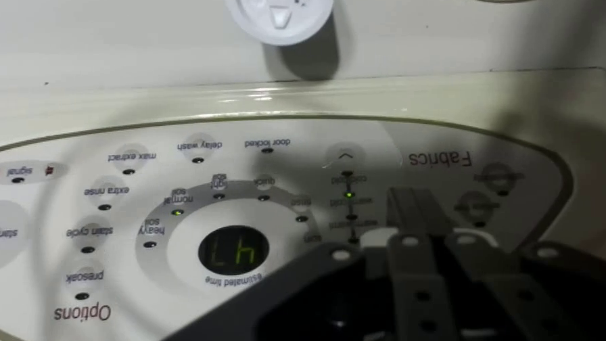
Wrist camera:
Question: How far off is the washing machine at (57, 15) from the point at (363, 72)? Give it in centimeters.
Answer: 17.1

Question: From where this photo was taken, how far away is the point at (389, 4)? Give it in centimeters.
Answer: 27.0

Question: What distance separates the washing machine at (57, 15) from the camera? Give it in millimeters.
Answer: 269

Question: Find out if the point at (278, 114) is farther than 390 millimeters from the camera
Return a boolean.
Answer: False

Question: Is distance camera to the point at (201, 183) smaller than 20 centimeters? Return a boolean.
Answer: False

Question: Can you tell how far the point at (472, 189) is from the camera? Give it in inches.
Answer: 10.2

